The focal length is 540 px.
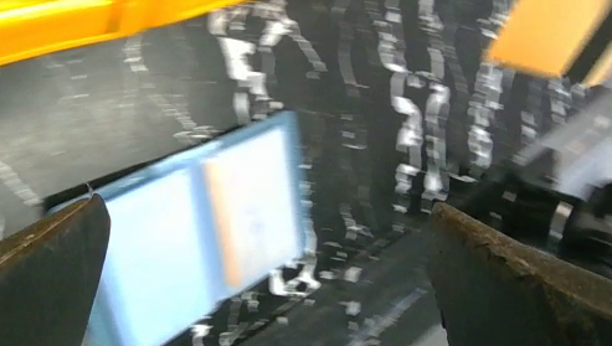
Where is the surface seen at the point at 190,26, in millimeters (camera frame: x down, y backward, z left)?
(-80, -285, 63)

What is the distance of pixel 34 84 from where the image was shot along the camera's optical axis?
0.780 ft

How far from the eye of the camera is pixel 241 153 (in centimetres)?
31.8

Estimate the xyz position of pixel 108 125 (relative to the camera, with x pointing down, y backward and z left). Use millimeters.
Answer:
(-24, -267, 101)

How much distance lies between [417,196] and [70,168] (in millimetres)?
297

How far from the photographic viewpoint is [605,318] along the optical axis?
0.072 meters

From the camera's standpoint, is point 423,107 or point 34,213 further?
point 423,107

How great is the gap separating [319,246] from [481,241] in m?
0.290

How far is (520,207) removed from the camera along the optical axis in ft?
1.801

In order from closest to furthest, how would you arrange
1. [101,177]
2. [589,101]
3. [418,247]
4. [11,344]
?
[11,344]
[101,177]
[418,247]
[589,101]

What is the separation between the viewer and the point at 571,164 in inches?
26.14

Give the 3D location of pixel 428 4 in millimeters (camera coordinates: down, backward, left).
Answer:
(-132, -418, -95)

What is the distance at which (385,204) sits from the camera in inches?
17.21

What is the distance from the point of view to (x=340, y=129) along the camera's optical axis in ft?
1.255

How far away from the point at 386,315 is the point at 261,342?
5.41 inches

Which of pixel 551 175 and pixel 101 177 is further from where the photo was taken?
pixel 551 175

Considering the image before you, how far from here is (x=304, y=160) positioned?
366 mm

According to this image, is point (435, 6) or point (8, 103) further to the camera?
point (435, 6)

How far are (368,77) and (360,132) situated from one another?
0.132ft

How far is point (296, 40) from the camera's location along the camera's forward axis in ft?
1.103

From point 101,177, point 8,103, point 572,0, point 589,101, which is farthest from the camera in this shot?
point 589,101

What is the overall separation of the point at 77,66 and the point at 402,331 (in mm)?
371

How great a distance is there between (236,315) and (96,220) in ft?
0.780
